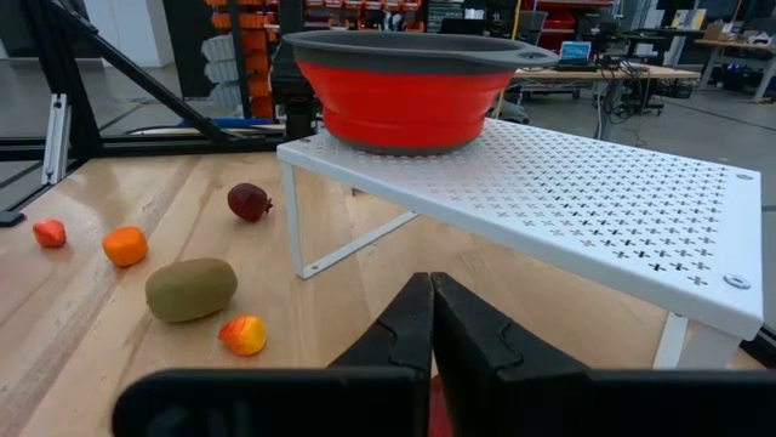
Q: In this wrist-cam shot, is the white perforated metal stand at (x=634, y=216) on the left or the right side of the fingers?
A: Right
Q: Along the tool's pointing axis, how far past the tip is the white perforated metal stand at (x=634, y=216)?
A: 11.8 cm
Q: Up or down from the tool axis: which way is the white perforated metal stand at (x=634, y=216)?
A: Down
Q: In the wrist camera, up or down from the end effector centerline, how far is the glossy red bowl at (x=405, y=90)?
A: 4.6 cm up
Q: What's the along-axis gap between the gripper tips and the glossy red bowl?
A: 16.8 cm
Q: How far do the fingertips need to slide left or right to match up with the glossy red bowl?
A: 0.1 cm to the left
